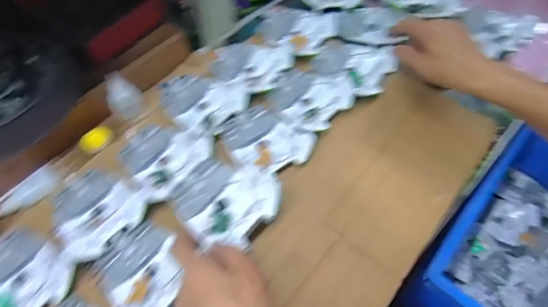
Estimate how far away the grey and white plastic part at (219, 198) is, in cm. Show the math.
Edges: (171, 196), (281, 196)
Actual size ≈ 12.7 cm
Size in pixels = 281 - 171 = 110 px
Focal length ≈ 380 px
Depth = focal length * actual size / size in pixels = 380 * 12.7 / 110 = 43.9 cm
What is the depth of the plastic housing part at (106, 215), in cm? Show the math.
Edges: (68, 254), (141, 192)
Actual size ≈ 11.4 cm
Size in pixels = sqrt((141 - 68)^2 + (254 - 192)^2) = 96 px
Depth = focal length * actual size / size in pixels = 380 * 11.4 / 96 = 45.1 cm
